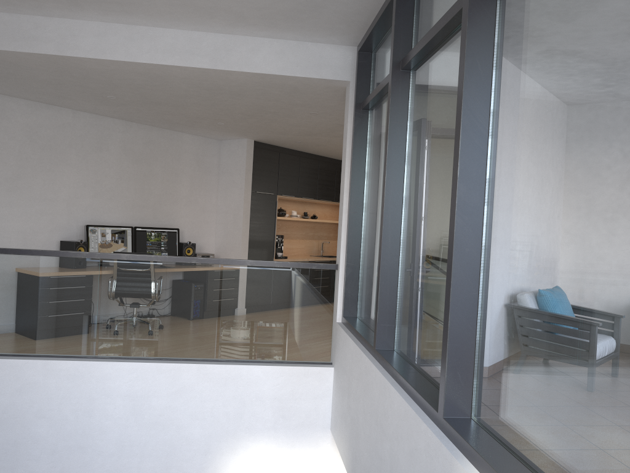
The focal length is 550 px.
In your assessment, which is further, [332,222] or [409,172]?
[332,222]

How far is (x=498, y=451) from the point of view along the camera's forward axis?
1.95 meters

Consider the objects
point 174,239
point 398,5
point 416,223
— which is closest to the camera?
point 416,223

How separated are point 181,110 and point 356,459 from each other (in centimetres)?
447

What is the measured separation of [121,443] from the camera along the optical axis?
181 inches

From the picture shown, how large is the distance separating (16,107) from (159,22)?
284 centimetres

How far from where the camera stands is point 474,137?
7.41 feet

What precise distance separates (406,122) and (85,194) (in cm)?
493

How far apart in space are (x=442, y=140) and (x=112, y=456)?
148 inches

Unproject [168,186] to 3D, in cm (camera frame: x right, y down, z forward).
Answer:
(-213, -73, 794)

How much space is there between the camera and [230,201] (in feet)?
27.9

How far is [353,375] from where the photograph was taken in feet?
12.9

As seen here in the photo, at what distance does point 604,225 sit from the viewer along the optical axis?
1.50m

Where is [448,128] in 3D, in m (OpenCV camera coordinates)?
(0.67, -0.54, 2.75)

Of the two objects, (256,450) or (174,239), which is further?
(174,239)

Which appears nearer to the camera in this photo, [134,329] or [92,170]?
[134,329]

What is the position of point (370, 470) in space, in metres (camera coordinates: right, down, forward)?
(0.33, 1.40, 3.27)

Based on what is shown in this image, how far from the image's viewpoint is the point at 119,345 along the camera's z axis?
4.66 m

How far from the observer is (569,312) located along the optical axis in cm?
164

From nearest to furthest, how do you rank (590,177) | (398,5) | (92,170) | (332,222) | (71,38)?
(590,177) → (398,5) → (71,38) → (92,170) → (332,222)

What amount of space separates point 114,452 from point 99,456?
12 cm

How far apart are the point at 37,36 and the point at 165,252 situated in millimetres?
3800

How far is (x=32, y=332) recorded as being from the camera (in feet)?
15.0
